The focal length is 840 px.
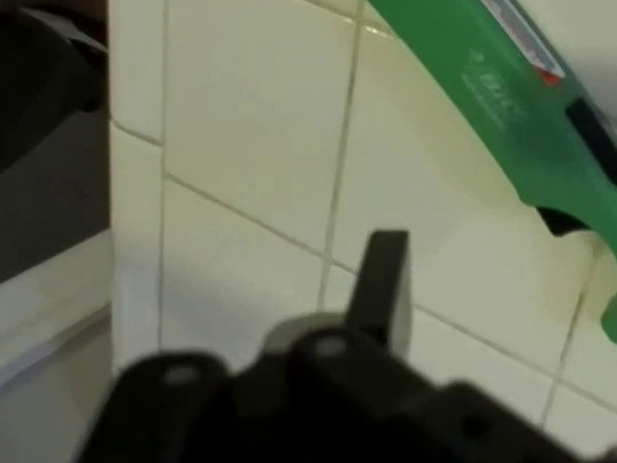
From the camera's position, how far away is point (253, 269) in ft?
1.328

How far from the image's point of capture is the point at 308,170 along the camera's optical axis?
1.176ft

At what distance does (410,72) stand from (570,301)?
10.3cm

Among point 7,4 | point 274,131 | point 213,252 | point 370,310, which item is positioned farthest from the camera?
point 7,4

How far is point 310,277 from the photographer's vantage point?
384 millimetres

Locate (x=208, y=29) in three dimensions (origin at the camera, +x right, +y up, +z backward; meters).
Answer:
(-0.041, 0.085, -0.361)

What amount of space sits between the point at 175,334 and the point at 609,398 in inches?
9.35

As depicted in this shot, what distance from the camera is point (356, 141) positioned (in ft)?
1.102

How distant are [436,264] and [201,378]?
0.232 metres

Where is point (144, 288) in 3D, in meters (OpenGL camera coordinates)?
(-0.082, -0.029, -0.465)

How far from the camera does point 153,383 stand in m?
0.113

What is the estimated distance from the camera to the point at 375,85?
319 mm

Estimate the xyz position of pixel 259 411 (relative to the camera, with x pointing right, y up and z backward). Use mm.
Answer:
(-6, -23, -116)

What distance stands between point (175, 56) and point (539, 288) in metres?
0.187

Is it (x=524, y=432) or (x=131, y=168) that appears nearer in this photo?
(x=524, y=432)

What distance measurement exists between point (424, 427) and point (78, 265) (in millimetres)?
651

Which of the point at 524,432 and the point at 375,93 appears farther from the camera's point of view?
the point at 375,93

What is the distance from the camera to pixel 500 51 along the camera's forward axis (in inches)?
9.98

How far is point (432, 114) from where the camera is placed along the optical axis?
0.308m

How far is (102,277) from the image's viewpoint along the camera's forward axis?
0.707m

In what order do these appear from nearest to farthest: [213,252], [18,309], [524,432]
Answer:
[524,432], [213,252], [18,309]

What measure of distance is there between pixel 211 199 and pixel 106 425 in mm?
299
